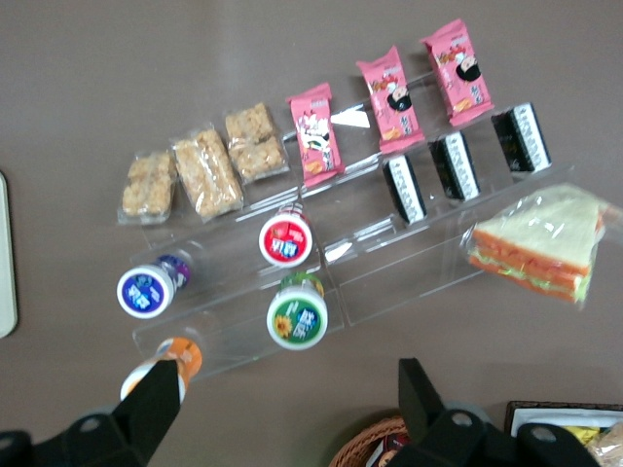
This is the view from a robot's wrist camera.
> Is the spot at (89, 438) less than 14 centimeters away from where the picture was taken?
1) No 2) Yes
2)
> Estimate the distance from the camera to the spot at (191, 53).
1) 52.7 centimeters 2) 87.7 centimeters 3) 31.6 centimeters
1)
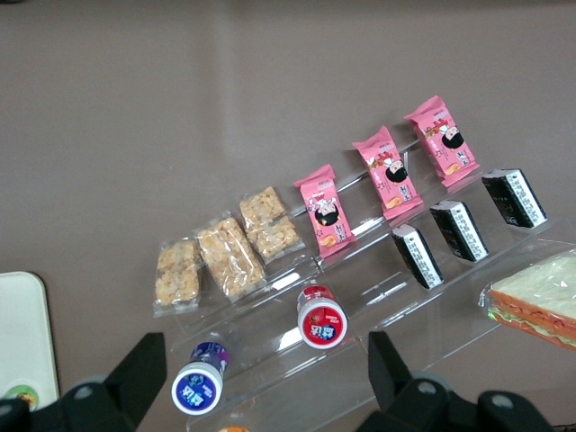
> Is the spot at (45, 312) less than 100 centimeters away from where the picture was taken?
1) No 2) Yes
2)
> Estimate the distance from the camera to the spot at (11, 286).
1) 186.3 centimeters 2) 29.5 centimeters 3) 100.8 centimeters 4) 54.6 centimeters
4)
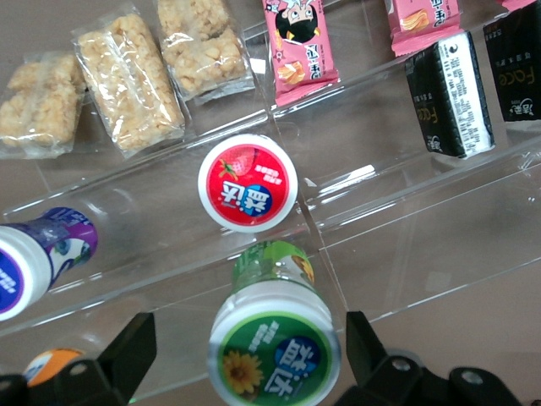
> Is the spot at (41, 392) less than 22 centimeters away from where the picture was taken?
1) No 2) Yes
2)
> Estimate the distance from the camera to the spot at (30, 47).
1) 32.2 centimeters 2) 14.8 centimeters 3) 152.2 centimeters 4) 70.0 centimeters
1)
